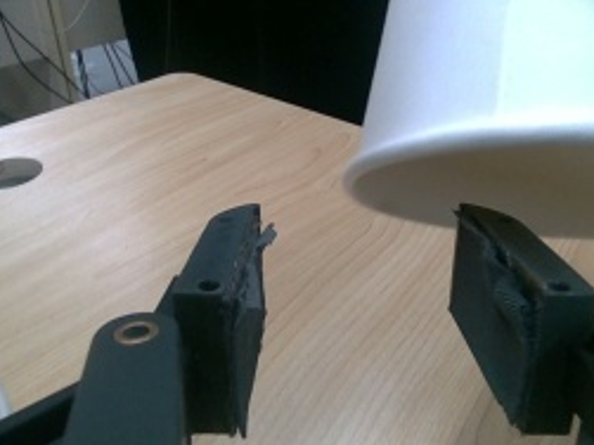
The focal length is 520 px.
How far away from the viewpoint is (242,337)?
0.08m

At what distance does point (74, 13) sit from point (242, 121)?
126.4 centimetres

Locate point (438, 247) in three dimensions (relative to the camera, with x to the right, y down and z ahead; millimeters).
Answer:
(90, 16, 326)

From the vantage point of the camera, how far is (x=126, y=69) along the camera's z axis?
5.625ft

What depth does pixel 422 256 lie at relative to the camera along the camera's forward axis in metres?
0.32

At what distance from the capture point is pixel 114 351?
66 millimetres

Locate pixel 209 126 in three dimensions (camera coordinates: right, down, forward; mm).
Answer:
(-79, -87, 468)

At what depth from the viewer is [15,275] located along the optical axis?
0.29m

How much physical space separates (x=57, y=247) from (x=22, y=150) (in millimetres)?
149

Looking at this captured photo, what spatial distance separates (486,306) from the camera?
0.09 m

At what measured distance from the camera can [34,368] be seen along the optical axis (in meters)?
0.24

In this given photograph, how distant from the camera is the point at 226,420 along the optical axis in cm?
7.9

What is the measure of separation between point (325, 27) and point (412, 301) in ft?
3.31

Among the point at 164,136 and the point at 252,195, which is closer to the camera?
the point at 252,195

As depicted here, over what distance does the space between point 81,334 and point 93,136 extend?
9.37 inches

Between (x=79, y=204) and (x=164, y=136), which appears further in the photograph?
(x=164, y=136)

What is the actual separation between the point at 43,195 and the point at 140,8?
115.9 cm

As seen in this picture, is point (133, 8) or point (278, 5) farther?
point (133, 8)

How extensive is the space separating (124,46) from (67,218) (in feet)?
5.00

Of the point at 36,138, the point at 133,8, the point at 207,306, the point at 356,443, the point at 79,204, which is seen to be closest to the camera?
the point at 207,306

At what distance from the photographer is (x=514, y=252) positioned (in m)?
0.09

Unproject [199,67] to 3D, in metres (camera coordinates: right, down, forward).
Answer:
(-0.270, -0.433, 1.435)

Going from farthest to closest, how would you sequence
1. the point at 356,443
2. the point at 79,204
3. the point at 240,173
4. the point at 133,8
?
the point at 133,8 → the point at 240,173 → the point at 79,204 → the point at 356,443
